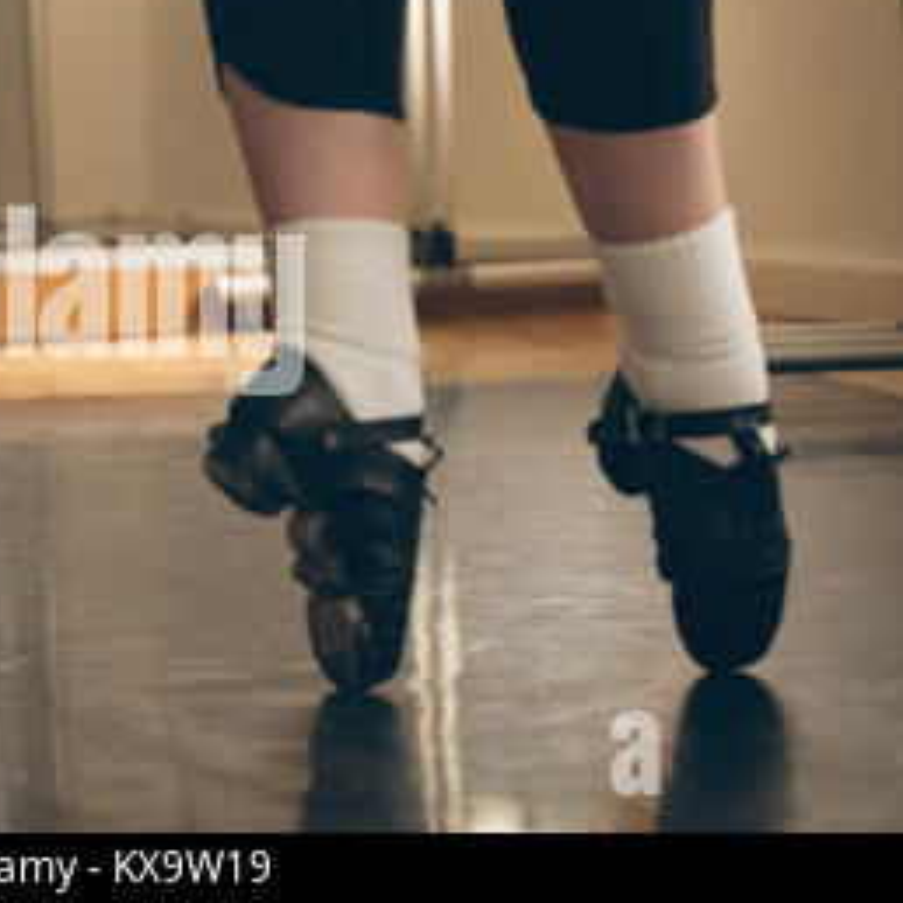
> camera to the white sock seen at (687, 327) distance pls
roughly 2.44 m
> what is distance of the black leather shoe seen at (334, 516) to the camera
roughly 2.36 m
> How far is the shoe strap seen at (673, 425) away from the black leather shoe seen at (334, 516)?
roughly 0.24 m
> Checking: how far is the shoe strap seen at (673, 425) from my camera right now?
roughly 2.45 m
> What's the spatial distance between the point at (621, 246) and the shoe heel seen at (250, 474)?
roughly 0.29 m
